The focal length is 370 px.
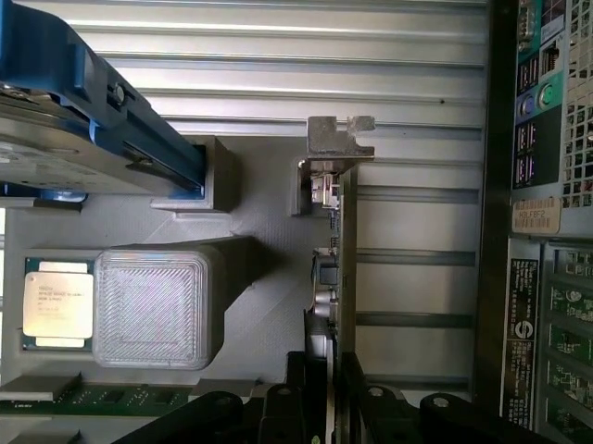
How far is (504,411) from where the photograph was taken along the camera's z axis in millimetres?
208

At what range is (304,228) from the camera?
0.225 m

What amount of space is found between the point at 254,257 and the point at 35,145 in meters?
0.131

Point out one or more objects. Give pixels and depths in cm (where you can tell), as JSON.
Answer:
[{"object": "raised square block", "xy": [153, 305], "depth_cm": 8.3}, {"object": "bent silver metal bracket", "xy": [339, 138]}, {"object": "silver hard drive", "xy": [47, 138], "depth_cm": 10.2}, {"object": "square silver chip", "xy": [58, 311], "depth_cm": 20.9}, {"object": "gpu", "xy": [346, 240]}, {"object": "matte grey holder tray", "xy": [264, 305], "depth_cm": 22.5}]

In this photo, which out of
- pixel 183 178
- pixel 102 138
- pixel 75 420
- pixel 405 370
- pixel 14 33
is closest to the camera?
pixel 14 33

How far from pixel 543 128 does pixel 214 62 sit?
0.634 feet

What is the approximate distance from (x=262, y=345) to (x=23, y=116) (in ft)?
0.577

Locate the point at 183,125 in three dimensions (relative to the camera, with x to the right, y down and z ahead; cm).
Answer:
(-7.1, -6.5, 23.3)

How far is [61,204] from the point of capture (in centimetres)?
21.7

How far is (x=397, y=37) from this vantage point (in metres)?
0.232

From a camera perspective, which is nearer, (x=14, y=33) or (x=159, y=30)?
(x=14, y=33)

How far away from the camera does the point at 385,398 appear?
0.099m

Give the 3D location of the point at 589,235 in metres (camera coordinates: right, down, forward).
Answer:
(0.123, 0.004, 0.151)

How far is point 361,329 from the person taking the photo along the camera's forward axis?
230mm

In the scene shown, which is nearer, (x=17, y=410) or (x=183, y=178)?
(x=183, y=178)

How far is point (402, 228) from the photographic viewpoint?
23.0cm

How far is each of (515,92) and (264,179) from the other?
15.4cm

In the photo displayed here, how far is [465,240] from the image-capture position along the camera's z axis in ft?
0.752
